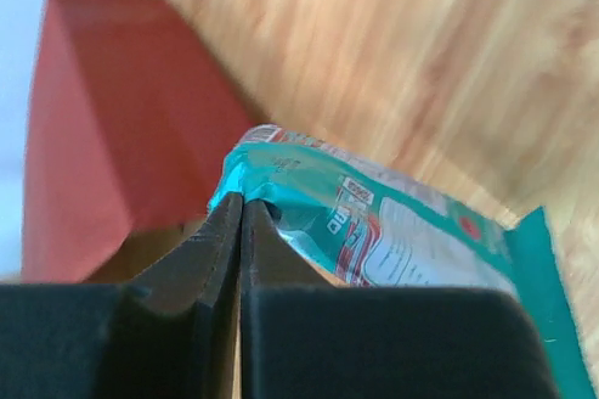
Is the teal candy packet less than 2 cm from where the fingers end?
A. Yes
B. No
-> B.
